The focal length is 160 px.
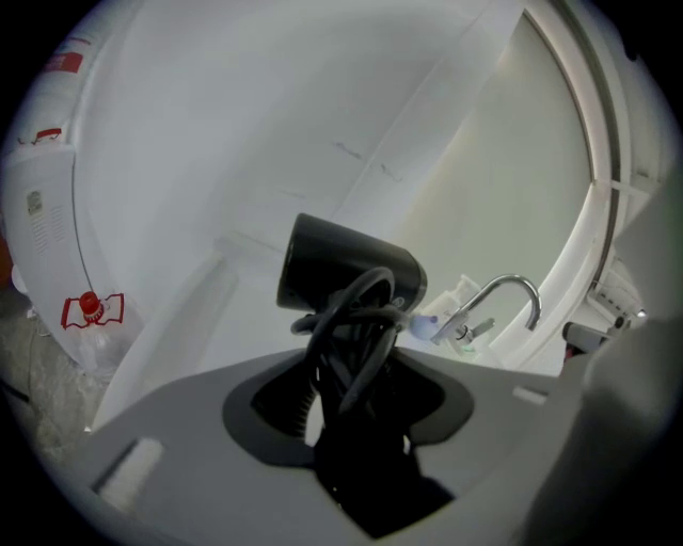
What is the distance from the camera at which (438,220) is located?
0.393 metres

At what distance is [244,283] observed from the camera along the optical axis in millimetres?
260

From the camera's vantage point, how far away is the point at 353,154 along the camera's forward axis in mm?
206

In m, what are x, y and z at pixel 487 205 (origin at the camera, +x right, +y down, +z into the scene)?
(0.457, -0.213, 0.392)

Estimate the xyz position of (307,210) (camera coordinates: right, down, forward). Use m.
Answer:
(-0.056, -0.096, 0.240)

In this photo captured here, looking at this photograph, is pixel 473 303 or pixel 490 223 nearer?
pixel 473 303

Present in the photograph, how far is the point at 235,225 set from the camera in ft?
0.776

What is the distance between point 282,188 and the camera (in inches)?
8.67

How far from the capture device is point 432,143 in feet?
0.661

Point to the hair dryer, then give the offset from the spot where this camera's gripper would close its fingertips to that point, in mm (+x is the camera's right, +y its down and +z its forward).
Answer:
[347,267], offset (-6, -57, 2)

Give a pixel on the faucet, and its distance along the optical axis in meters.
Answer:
(471, 303), 0.300 meters

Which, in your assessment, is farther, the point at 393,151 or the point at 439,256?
the point at 439,256

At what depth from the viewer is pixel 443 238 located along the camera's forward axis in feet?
1.346

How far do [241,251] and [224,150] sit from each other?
166 mm

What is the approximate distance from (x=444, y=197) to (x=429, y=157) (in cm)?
21.4

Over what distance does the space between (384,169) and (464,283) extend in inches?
10.28

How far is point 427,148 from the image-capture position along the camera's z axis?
20.6 centimetres

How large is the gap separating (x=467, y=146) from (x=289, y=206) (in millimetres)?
507

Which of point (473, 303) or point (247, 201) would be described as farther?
point (473, 303)
